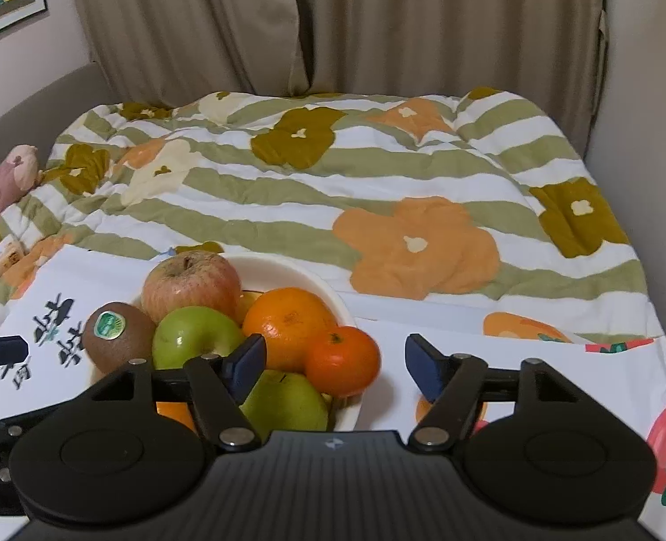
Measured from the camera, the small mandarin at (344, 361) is 134 millimeters away.
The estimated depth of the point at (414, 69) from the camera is 965 millimeters.
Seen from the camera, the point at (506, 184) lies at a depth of 564 millimeters.
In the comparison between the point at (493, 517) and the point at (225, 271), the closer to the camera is the point at (493, 517).
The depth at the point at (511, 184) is 566 millimeters.
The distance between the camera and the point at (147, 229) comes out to 667 millimeters.
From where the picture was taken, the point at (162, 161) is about 839 millimeters away.
